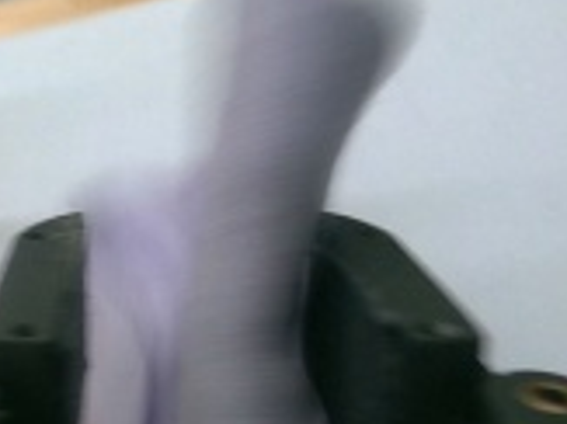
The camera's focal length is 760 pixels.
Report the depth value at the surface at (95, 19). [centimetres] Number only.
32.1

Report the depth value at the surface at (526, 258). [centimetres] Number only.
19.6

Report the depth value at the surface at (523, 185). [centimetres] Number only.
21.4

